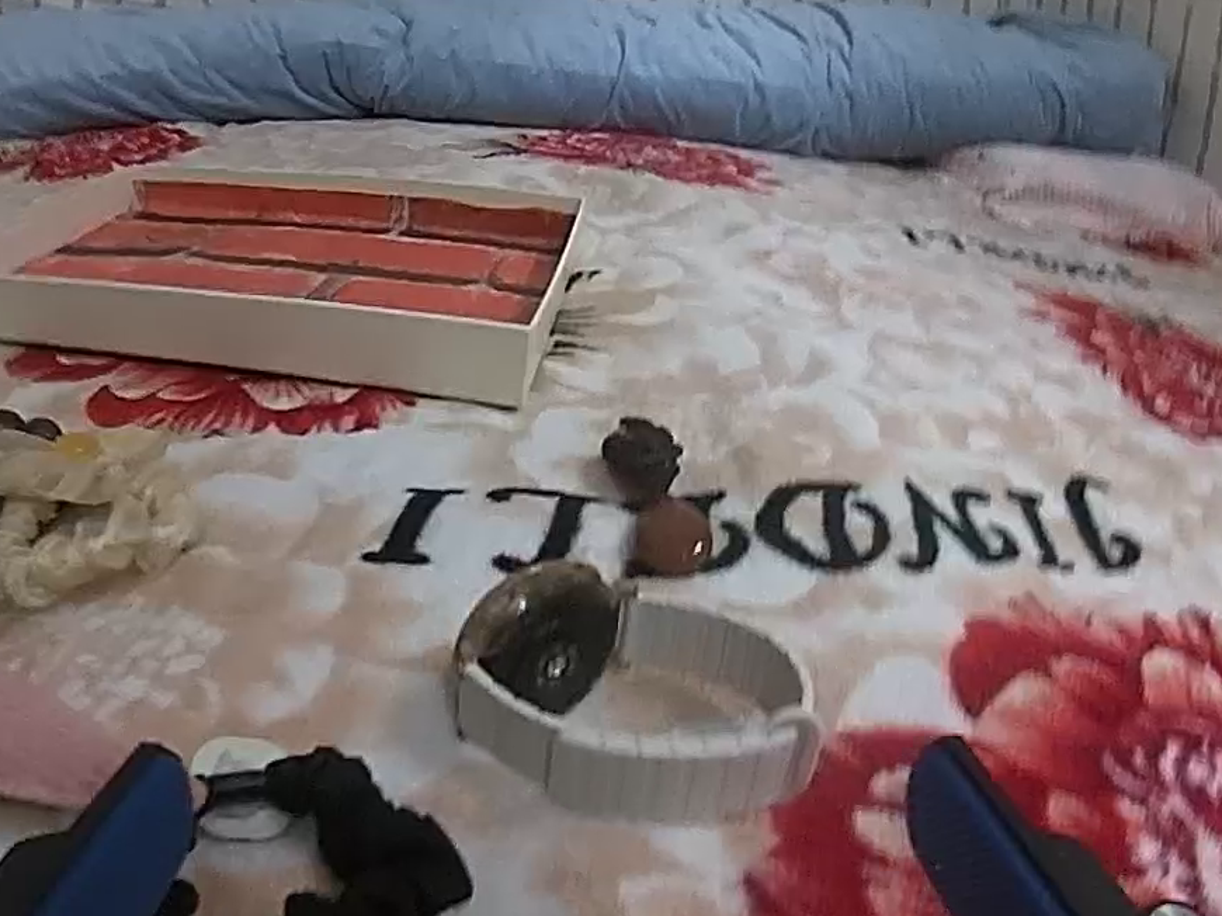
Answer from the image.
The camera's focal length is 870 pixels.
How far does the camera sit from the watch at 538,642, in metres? 0.19 metres
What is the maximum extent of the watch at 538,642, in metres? 0.08 metres
